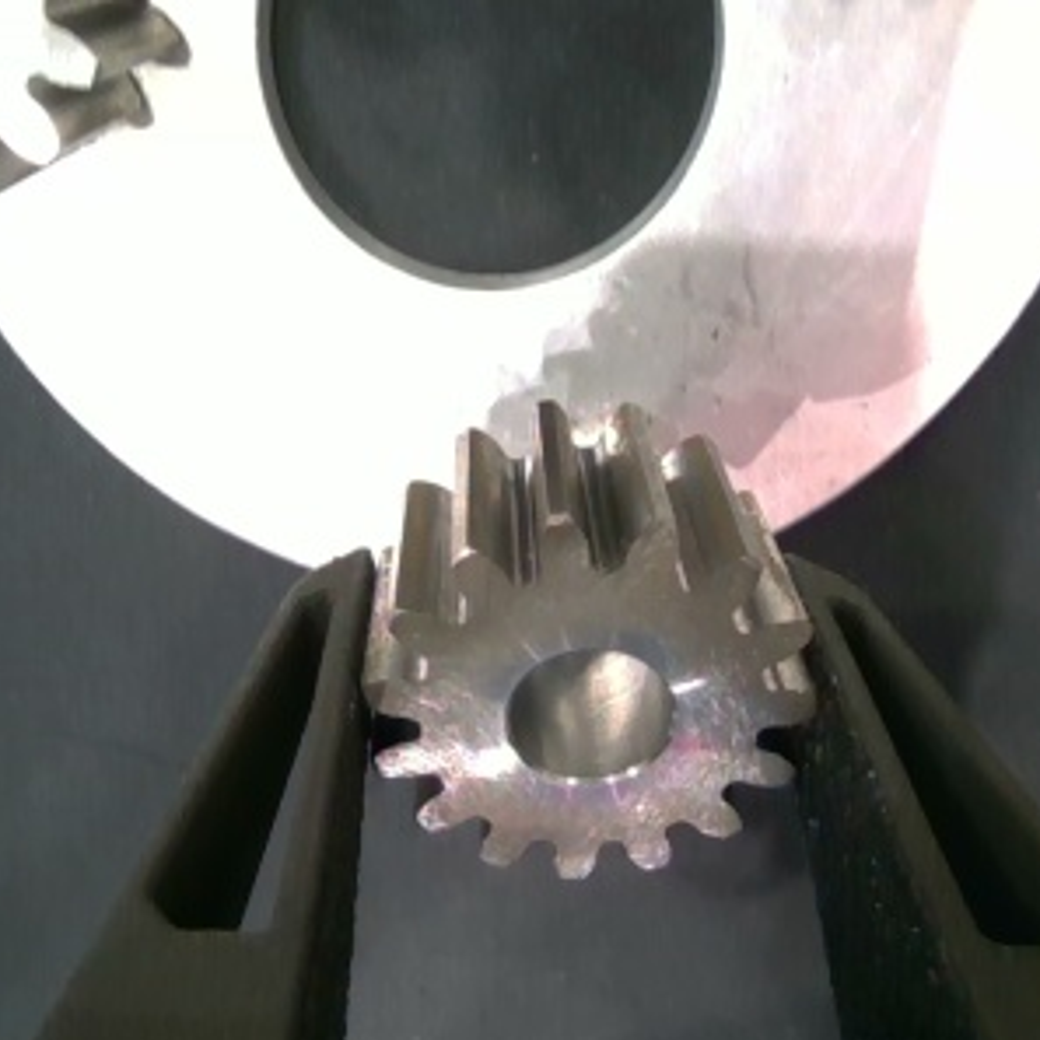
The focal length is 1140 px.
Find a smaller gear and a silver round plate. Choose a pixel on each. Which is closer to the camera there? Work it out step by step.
Smaller gear: pixel (579, 684), depth ≈ 11.1 cm
Silver round plate: pixel (863, 334), depth ≈ 14.0 cm
Comparison: 11.1 < 14.0
Closer: smaller gear
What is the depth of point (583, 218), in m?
0.138
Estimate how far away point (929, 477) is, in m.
0.155
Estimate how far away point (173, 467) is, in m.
0.154
